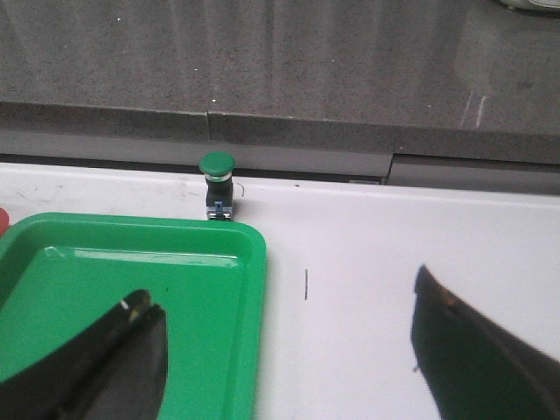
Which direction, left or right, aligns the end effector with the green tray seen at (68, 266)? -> left
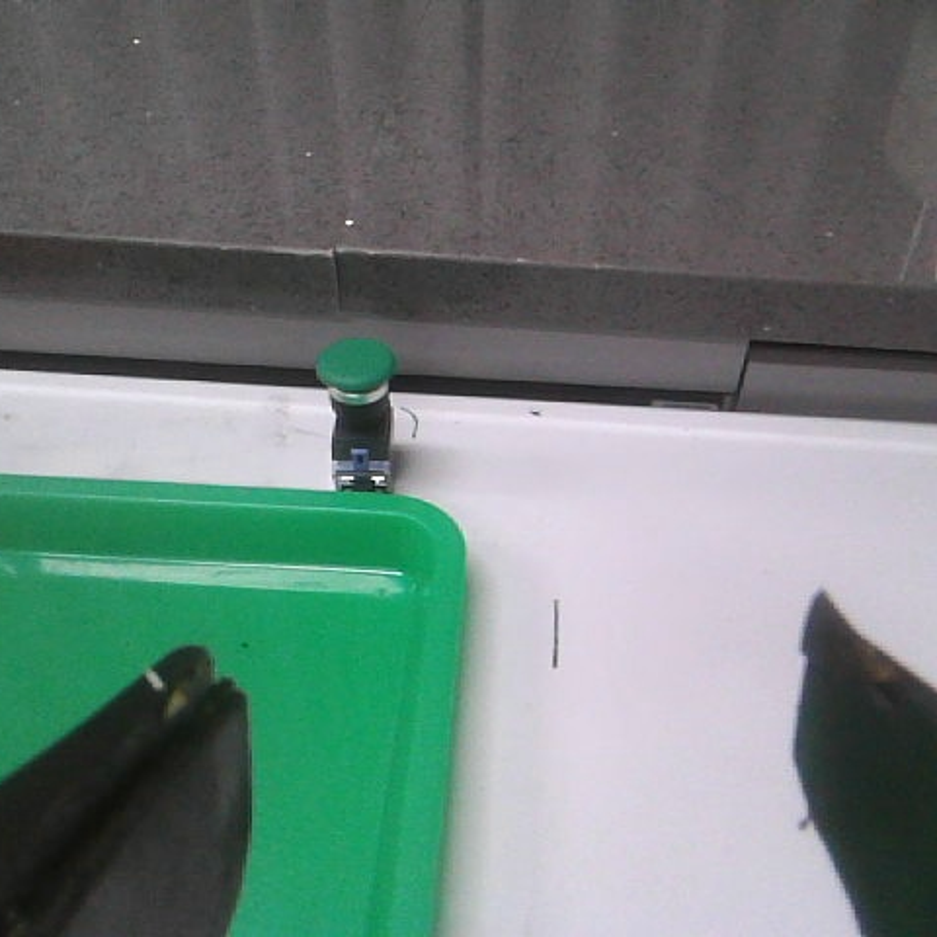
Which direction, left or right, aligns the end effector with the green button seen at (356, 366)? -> left
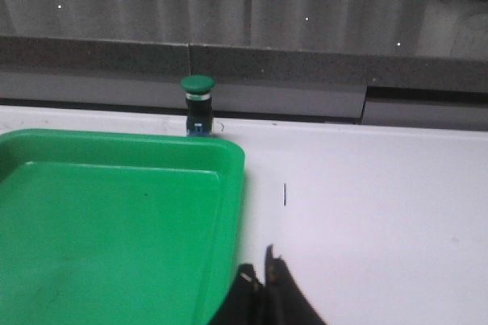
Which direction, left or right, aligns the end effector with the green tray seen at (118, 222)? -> left
